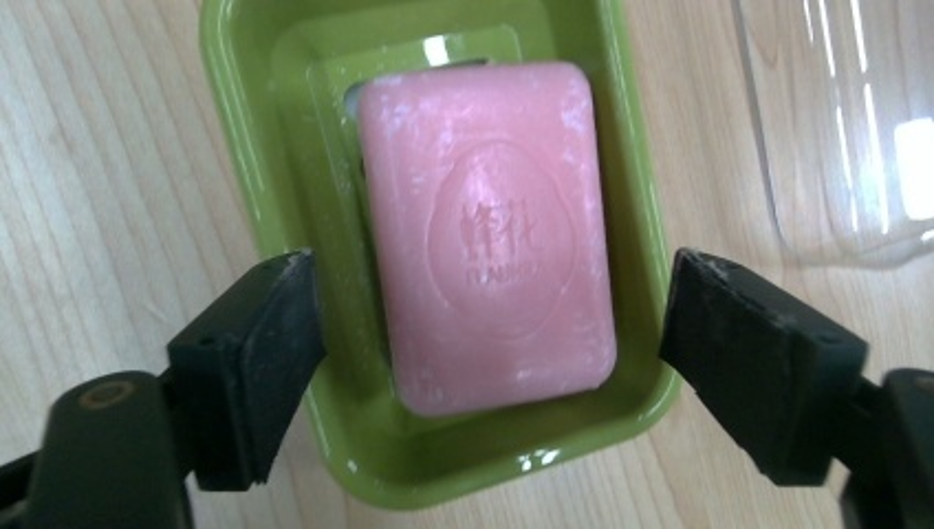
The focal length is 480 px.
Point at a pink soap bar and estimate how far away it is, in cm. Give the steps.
Location: (479, 137)
Endpoints: (470, 68), (511, 402)
Apparent size = sqrt((511 - 470)^2 + (402 - 68)^2) = 337 px
Actual size: about 7.5 cm
Depth = focal length * actual size / apparent size = 480 * 7.5 / 337 = 10.7 cm
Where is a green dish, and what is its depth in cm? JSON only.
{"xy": [289, 49], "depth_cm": 11.0}
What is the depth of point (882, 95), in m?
0.165
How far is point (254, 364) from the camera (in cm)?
6.5
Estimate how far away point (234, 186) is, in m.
0.132
